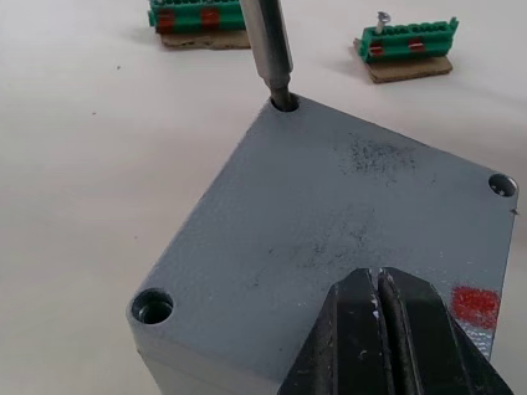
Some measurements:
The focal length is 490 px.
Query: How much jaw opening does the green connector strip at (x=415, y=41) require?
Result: 1.3 cm.
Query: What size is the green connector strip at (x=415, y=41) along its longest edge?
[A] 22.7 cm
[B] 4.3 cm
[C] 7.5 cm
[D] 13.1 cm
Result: B
